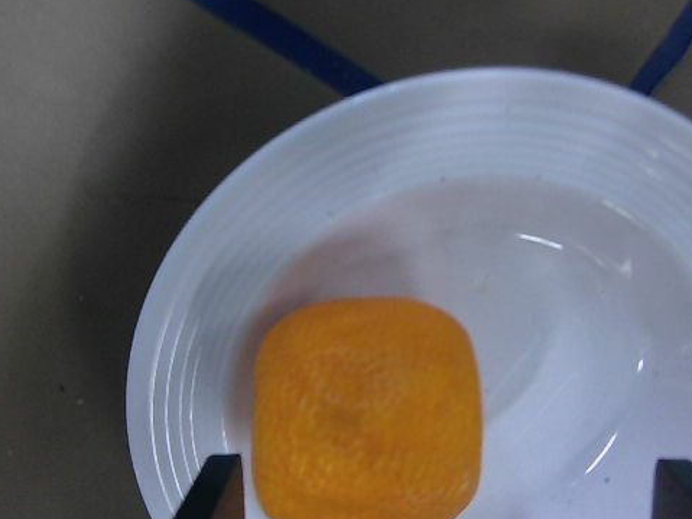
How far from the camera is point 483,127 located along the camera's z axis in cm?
18.0

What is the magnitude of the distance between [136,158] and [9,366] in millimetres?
79

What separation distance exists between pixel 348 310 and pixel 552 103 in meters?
0.080

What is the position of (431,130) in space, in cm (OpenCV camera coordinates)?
(2.3, -3.5, 17.9)

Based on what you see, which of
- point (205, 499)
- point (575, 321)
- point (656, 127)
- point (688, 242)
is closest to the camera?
point (205, 499)

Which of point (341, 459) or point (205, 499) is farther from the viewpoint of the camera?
point (341, 459)

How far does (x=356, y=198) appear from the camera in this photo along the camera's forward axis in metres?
0.189

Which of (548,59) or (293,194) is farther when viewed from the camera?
(548,59)

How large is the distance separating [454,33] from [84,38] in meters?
0.111

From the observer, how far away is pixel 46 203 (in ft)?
0.685

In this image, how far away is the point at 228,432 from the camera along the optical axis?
204 mm

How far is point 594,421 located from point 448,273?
0.076 metres

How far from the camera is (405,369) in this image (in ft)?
0.609

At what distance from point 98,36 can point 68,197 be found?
49 millimetres

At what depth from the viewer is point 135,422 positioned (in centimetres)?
18.9

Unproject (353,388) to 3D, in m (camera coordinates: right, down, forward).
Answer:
(0.002, 0.035, 0.183)

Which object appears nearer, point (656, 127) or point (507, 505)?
point (656, 127)

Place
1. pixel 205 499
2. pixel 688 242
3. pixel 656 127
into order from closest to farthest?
pixel 205 499
pixel 656 127
pixel 688 242

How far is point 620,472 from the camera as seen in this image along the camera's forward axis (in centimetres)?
22.9

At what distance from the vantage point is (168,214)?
0.213 m

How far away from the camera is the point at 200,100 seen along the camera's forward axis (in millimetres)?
206

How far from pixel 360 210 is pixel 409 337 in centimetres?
3.9

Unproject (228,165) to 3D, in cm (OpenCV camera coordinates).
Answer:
(-3.7, -2.9, 21.2)
